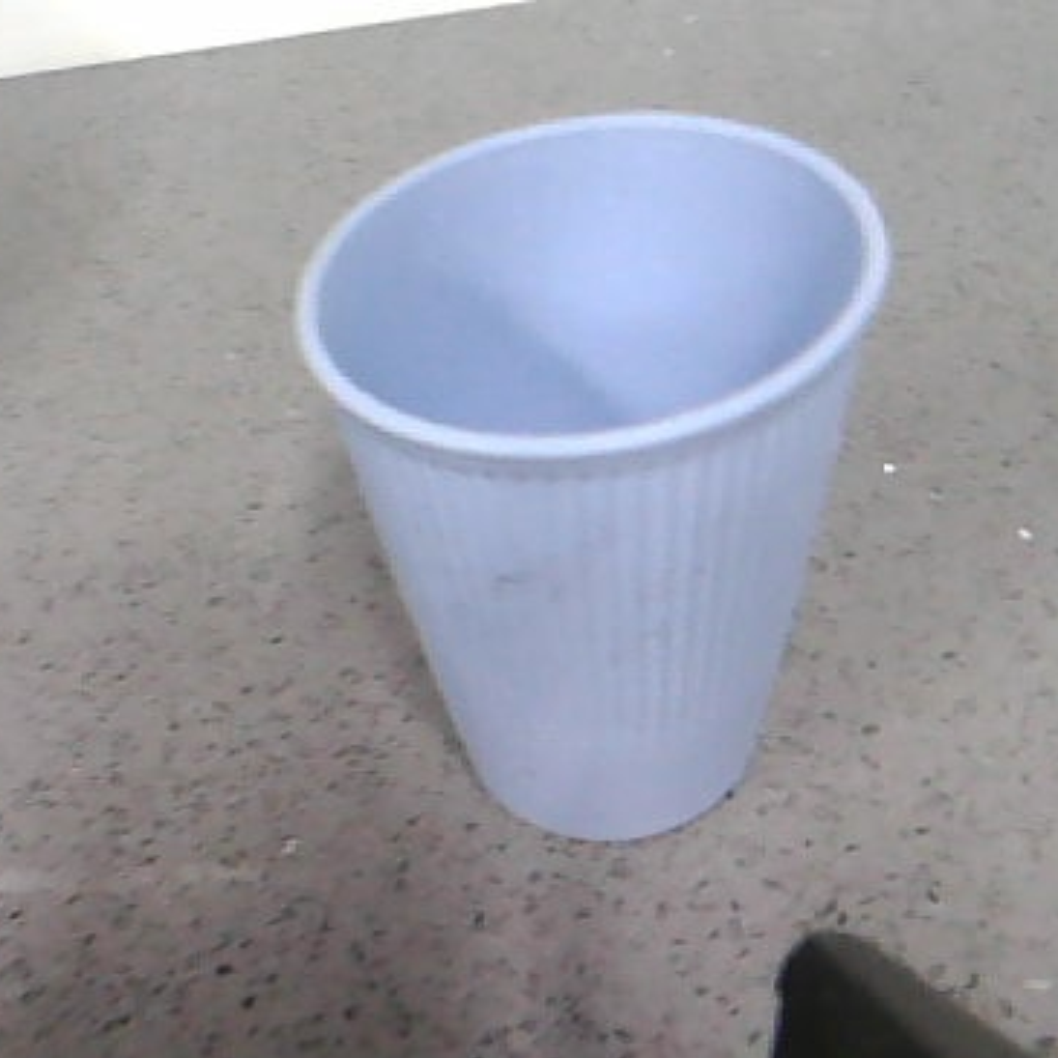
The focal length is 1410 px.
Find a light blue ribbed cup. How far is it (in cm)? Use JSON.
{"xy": [581, 331], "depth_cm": 24.7}
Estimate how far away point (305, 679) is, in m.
0.304
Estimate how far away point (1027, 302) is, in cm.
34.2
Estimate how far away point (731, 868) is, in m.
0.254
